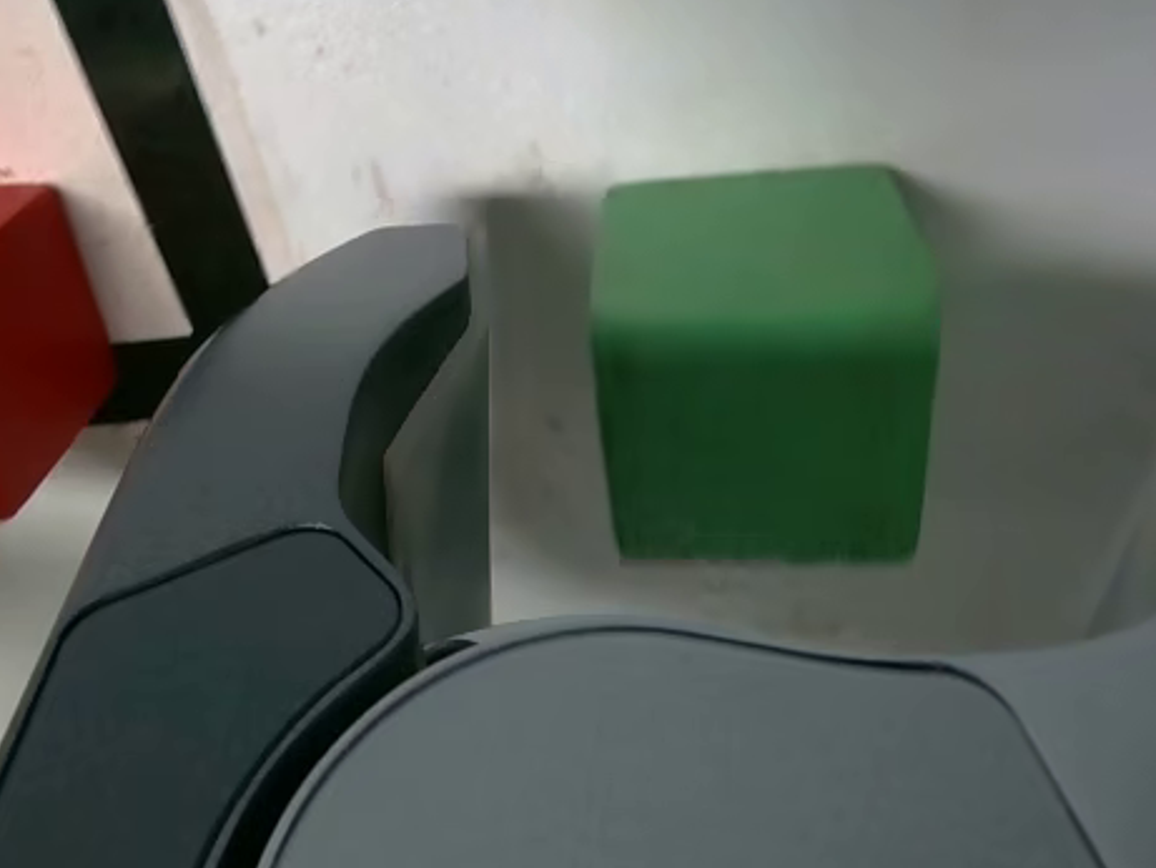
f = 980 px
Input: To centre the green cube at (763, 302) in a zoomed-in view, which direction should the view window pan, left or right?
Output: Right
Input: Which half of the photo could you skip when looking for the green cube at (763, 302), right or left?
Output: Left
